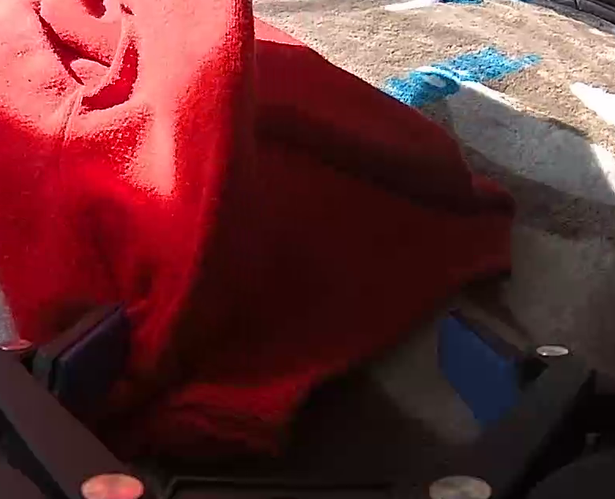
Operator: the camera and the spot at 593,329 less than 10 centimetres apart?
Robot: No
Operator: Which of these two is further from the camera: the spot at 15,418, the spot at 256,328?
Robot: The spot at 256,328
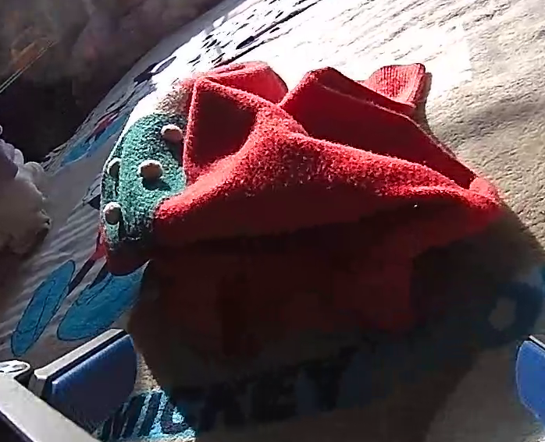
Operator: the camera and the spot at 328,105 less than 50 centimetres apart?
Robot: Yes
Operator: Which of these two is further from the camera: the spot at 391,221, the spot at 323,119?
Robot: The spot at 323,119
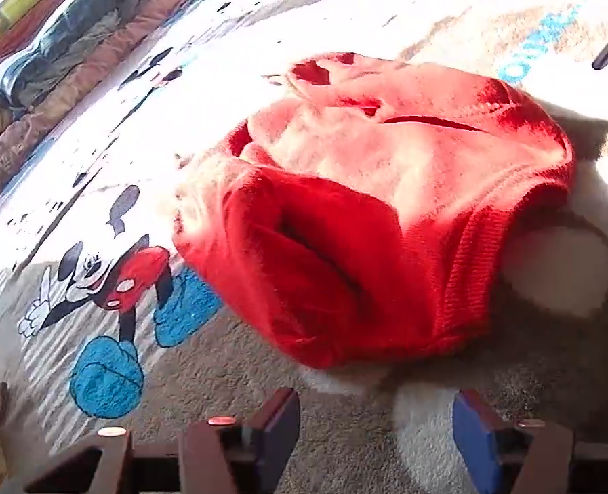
Operator: the camera and the spot at 195,3 less than 200 centimetres apart?
Robot: Yes
Operator: Which of these two is further from the camera: the spot at 70,319, the spot at 60,103?
Robot: The spot at 60,103
